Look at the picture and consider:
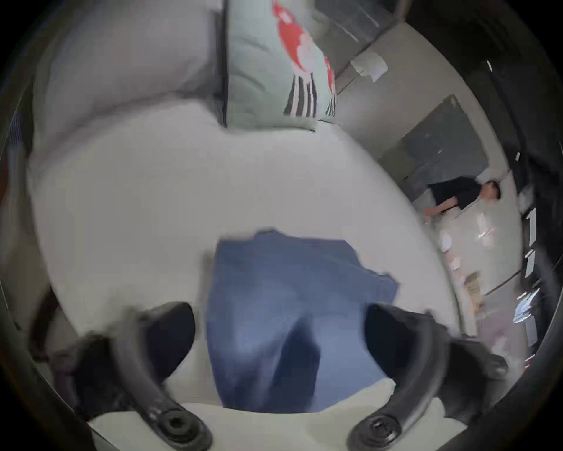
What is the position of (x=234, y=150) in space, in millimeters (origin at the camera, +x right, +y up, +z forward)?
(-76, 121, 247)

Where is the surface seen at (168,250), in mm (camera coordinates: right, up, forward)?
(-104, -23, 130)

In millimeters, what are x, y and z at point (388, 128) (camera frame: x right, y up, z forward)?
(1641, 1486, 1949)

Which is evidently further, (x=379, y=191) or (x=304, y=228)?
(x=379, y=191)

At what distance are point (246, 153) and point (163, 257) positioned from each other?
0.205m

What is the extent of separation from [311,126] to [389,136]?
241.5 centimetres

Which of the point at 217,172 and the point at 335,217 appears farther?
the point at 335,217

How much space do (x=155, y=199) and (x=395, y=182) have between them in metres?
2.158

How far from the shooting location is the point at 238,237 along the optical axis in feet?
0.587

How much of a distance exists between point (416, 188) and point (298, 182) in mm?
1607

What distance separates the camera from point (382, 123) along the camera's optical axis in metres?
1.945

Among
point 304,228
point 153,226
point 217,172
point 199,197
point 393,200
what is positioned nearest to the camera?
point 153,226

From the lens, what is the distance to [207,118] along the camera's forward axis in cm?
25.4

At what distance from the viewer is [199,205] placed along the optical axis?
17.1 cm

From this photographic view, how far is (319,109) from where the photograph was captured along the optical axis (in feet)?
2.134

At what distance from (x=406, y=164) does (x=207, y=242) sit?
2148 mm

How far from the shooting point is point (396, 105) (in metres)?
1.685

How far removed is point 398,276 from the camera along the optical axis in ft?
1.091

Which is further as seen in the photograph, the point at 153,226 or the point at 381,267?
the point at 381,267

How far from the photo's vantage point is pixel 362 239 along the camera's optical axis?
31.7cm

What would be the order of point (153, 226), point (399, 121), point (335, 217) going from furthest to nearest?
1. point (399, 121)
2. point (335, 217)
3. point (153, 226)

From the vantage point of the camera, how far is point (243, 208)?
0.203 metres

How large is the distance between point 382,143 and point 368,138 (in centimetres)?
24.4
